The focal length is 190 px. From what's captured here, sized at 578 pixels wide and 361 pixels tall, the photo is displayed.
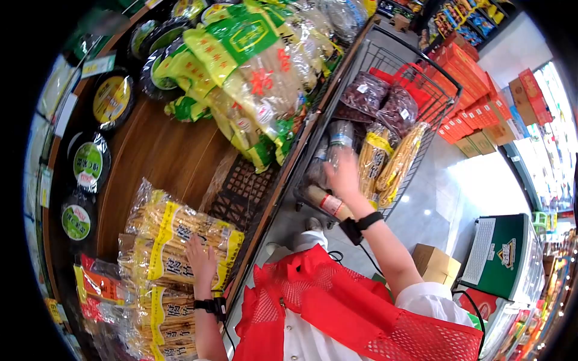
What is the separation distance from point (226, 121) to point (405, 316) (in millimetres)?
614

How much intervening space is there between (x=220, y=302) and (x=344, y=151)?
51.7 cm

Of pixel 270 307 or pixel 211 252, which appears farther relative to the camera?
pixel 211 252

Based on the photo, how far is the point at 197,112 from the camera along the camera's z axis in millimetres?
405

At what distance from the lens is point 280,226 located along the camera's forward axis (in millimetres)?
1367

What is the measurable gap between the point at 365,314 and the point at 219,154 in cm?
69.1

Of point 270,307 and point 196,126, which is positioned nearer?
point 270,307

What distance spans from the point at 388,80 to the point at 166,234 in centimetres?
106.9

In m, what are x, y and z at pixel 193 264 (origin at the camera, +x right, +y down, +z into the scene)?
(-0.315, 0.198, 0.424)

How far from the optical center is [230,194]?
2.184 feet

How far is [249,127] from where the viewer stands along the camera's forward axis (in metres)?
0.492

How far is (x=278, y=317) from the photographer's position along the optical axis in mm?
290

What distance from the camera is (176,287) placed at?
46.8cm

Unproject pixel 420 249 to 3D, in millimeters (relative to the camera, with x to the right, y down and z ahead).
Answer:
(1008, 496, 1361)

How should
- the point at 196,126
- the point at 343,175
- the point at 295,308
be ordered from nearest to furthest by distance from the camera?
the point at 295,308 < the point at 343,175 < the point at 196,126

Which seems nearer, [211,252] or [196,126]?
[211,252]

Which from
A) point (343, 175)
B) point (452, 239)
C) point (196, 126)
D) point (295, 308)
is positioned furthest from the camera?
point (452, 239)

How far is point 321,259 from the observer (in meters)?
0.474

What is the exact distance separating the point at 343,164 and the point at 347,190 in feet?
0.218

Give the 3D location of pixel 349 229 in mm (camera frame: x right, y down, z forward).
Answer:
(102, 85, 426)

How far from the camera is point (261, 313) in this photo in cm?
30.5

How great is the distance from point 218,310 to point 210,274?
0.104 m

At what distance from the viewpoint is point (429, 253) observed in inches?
46.96
